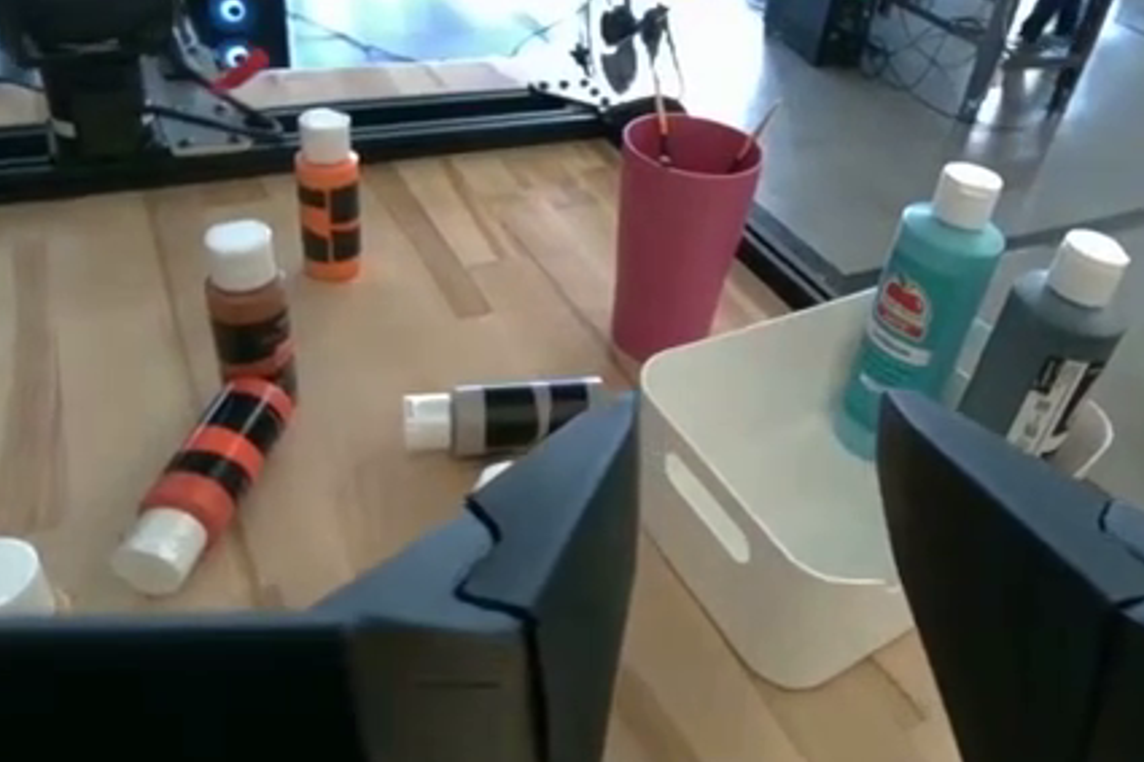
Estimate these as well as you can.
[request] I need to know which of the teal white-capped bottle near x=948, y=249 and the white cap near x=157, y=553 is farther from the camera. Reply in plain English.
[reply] Between the teal white-capped bottle near x=948, y=249 and the white cap near x=157, y=553, the more distant from the lens is the teal white-capped bottle.
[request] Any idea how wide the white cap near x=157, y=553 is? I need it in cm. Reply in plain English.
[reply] For the white cap near x=157, y=553, the width is 2.6 centimeters.
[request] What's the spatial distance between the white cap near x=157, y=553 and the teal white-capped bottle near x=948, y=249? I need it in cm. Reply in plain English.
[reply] As the crow flies, the white cap near x=157, y=553 to the teal white-capped bottle near x=948, y=249 is 34.9 centimeters.
